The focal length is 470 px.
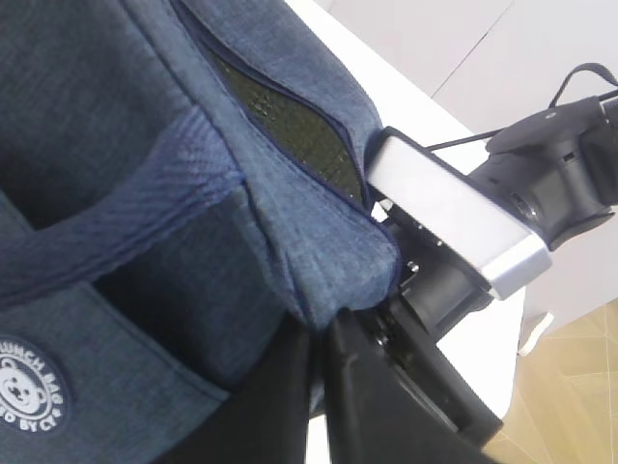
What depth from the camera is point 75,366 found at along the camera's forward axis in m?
0.12

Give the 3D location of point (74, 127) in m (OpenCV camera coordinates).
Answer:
(-0.052, -0.020, 0.107)

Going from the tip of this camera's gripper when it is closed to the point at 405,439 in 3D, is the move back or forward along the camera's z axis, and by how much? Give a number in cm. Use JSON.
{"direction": "back", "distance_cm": 5.4}

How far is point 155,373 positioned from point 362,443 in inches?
2.52

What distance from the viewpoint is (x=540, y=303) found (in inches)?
54.85

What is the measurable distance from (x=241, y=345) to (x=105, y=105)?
6.1cm

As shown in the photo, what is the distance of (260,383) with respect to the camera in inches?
3.26

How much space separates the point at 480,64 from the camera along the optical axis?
1048mm

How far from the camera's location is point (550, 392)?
143.0 centimetres

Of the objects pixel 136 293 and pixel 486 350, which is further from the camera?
pixel 486 350

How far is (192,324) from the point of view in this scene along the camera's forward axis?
110 millimetres

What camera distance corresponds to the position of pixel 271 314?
0.341ft

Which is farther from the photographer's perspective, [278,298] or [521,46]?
[521,46]

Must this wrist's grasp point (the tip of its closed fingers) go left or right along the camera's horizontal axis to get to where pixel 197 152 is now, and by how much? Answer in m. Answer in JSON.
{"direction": "left", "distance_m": 0.025}

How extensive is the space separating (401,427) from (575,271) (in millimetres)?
1407

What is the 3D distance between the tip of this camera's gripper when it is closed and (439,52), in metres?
1.05

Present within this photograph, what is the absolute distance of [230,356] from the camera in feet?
0.36

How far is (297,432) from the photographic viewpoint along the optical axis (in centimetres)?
6.9

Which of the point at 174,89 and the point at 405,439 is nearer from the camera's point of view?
the point at 405,439

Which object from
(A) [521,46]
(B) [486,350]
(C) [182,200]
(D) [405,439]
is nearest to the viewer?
(D) [405,439]

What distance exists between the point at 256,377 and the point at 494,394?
11.19 inches

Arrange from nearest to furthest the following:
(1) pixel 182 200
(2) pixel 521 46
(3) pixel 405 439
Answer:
(3) pixel 405 439
(1) pixel 182 200
(2) pixel 521 46

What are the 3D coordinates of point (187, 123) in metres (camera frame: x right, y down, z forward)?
(-0.024, -0.019, 0.095)

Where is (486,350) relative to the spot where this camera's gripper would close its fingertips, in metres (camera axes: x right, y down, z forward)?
(0.124, 0.060, 0.223)

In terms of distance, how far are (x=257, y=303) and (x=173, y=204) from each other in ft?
0.09

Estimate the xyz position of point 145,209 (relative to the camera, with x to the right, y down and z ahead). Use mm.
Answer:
(-33, -2, 95)
